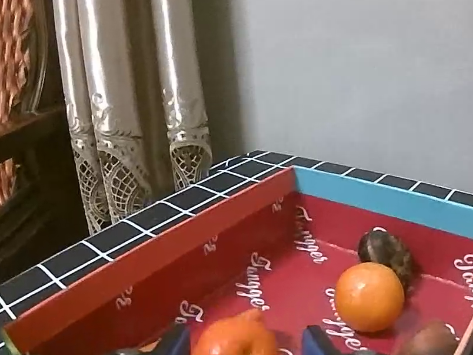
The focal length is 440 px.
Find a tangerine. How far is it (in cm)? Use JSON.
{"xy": [368, 289], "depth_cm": 22.6}
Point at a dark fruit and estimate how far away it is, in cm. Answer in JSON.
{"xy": [378, 246], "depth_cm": 25.8}
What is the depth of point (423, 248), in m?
0.275
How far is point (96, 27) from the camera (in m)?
0.497
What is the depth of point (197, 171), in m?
0.607
